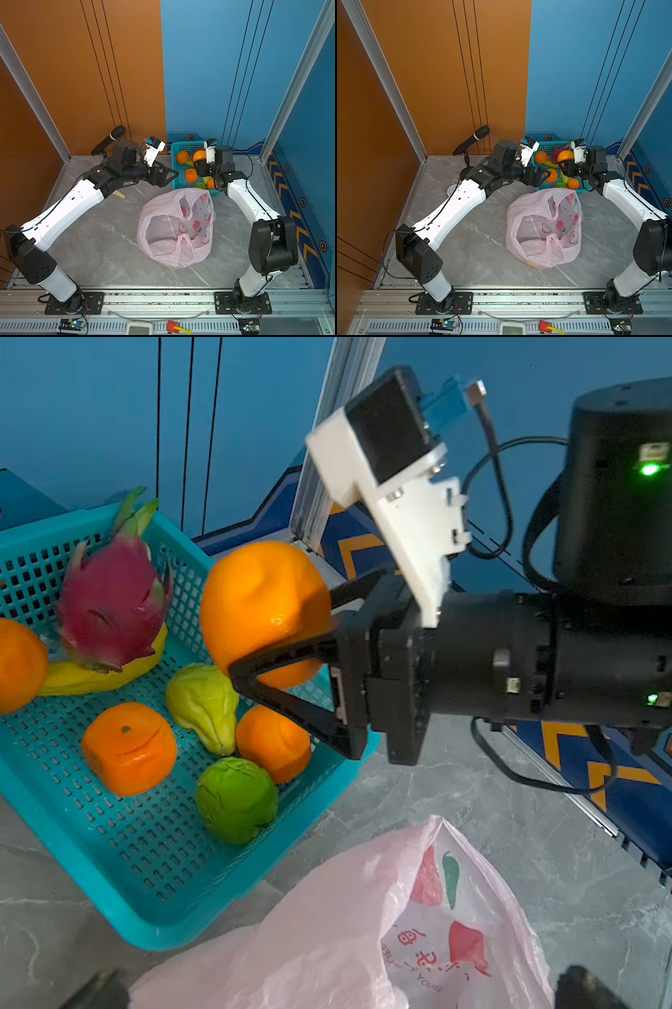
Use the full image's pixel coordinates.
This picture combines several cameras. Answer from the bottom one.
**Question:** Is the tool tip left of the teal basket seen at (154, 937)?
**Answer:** Nope.

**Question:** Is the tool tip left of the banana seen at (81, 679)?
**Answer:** Nope.

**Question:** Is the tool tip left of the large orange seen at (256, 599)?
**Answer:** Nope.

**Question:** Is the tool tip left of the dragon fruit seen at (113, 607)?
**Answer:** Nope.

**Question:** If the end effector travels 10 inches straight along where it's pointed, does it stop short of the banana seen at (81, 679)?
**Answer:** Yep.

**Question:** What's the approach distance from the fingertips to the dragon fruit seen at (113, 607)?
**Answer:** 0.34 meters.

